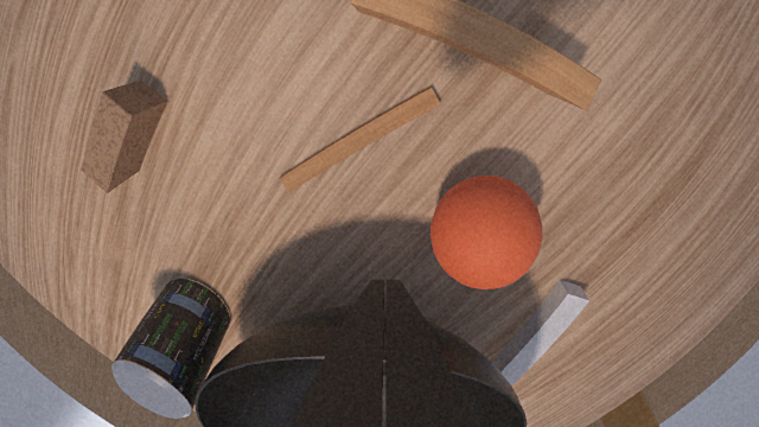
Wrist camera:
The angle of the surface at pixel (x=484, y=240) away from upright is 60°.
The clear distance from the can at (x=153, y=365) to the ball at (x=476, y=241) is 7.8 inches.
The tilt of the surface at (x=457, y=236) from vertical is 40°.
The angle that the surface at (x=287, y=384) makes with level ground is 46°.
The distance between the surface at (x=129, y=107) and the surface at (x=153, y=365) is 7.0 inches.
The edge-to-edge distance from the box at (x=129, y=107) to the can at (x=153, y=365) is 4.1 inches.
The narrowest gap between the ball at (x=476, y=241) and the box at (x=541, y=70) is 2.3 inches.
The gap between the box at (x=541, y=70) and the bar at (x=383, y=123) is 1.1 inches.
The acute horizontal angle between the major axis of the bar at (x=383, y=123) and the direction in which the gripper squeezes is 31°.
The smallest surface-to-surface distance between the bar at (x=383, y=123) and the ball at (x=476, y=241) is 1.9 inches.
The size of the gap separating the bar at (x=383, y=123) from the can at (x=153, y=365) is 5.2 inches.
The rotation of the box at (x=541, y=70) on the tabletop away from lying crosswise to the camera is 20°.
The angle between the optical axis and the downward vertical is 28°.
